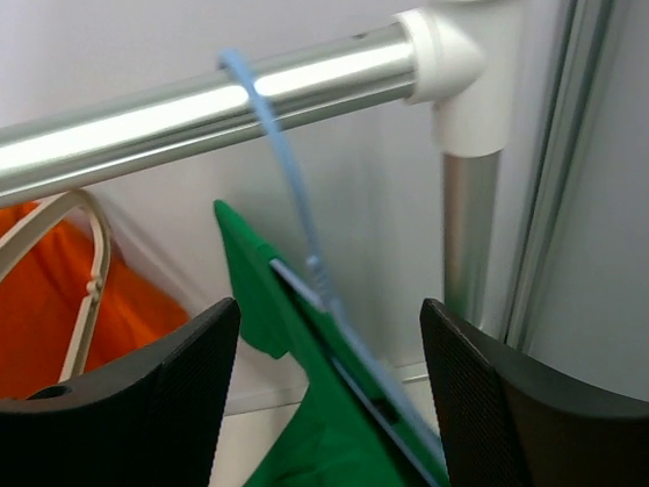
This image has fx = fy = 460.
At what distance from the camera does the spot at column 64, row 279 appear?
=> approx. 0.35 meters
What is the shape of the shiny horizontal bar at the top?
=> A long, straight cylinder
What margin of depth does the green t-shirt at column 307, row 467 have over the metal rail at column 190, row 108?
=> approx. 0.44 meters
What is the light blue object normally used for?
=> It is normally used for hanging up clothes.
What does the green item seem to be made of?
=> It seems to be made of fabric.
